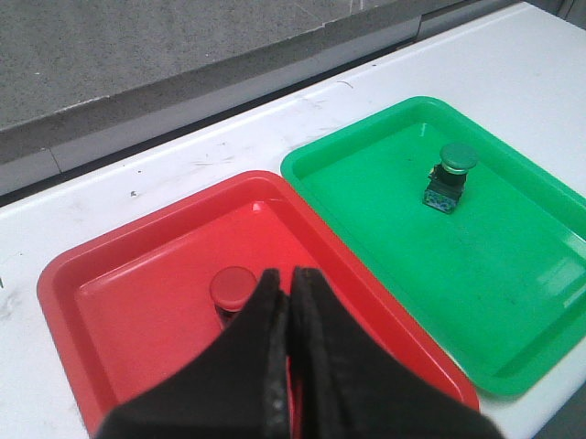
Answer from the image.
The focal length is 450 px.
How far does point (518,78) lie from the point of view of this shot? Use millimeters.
701 mm
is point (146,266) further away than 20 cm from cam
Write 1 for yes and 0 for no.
1
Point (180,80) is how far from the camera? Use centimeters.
52 cm
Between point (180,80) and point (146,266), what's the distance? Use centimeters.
22 cm
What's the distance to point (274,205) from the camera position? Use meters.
0.49 m
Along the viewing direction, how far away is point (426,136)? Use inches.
24 in
